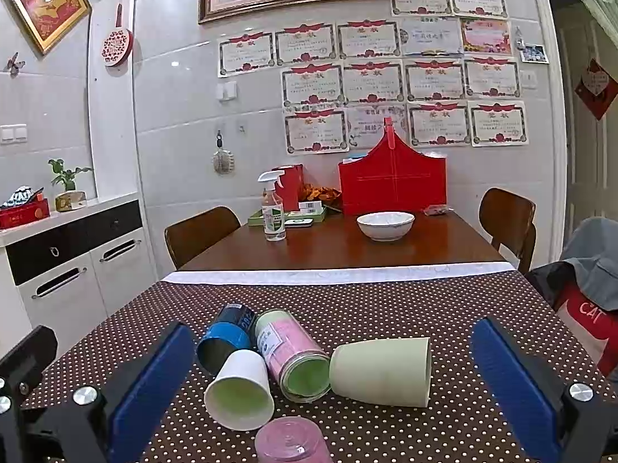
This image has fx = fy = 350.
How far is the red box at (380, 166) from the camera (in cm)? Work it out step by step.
Physical size ≈ 41.7 cm
Edge pixels: (338, 168), (445, 163)
Apparent size = √((445 − 338)² + (168 − 163)²) = 107 px
Distance = focal length × physical size ÷ apparent size = 350 × 41.7 ÷ 107 = 136.4 cm
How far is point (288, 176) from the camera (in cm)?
141.7
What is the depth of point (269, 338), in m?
0.411
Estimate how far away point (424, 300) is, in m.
0.601
